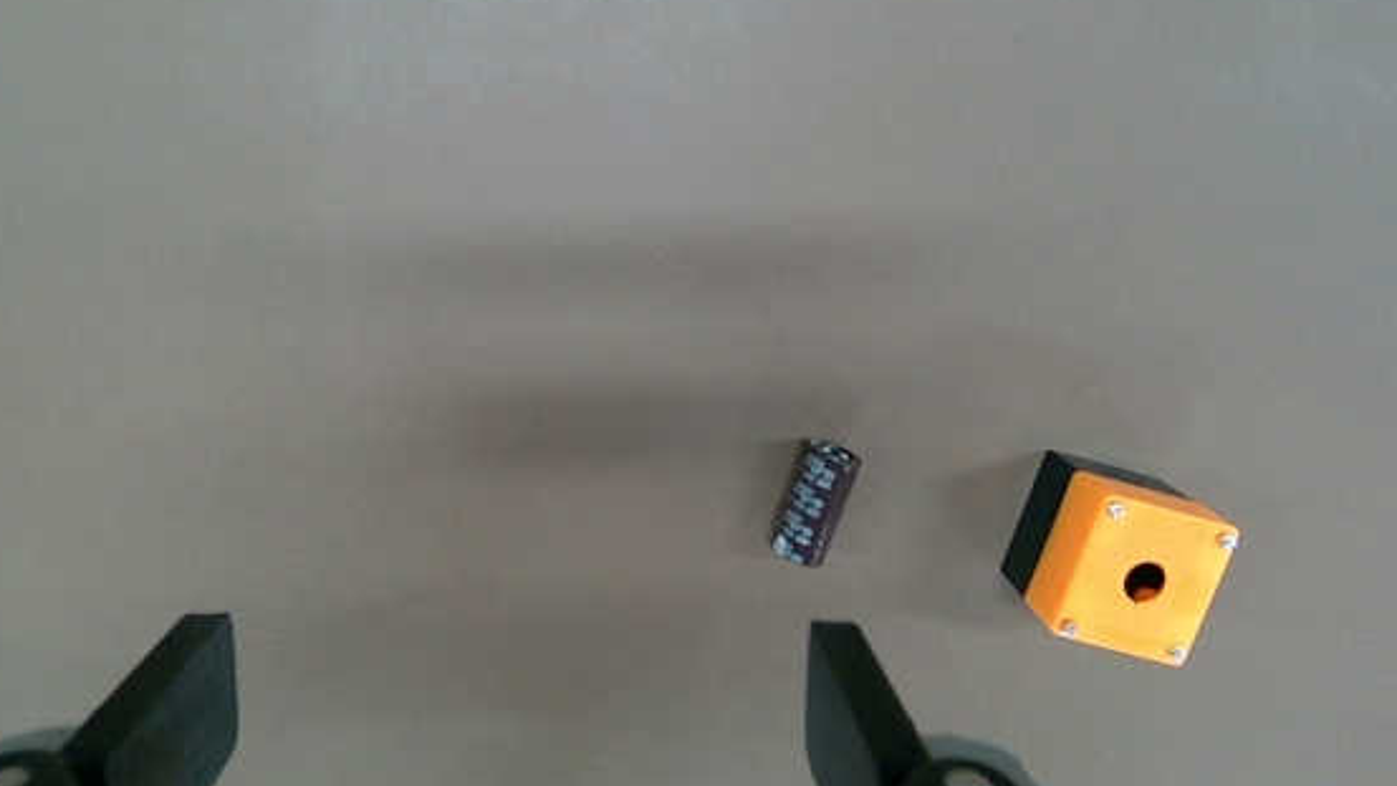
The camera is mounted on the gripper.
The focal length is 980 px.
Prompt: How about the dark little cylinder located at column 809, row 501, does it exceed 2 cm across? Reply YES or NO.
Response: YES

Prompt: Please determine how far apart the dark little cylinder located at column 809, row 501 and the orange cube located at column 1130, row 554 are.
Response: Around 15.6 cm

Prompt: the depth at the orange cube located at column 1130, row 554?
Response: Around 47.5 cm

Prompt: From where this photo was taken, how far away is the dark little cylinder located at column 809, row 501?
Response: Around 50.5 cm

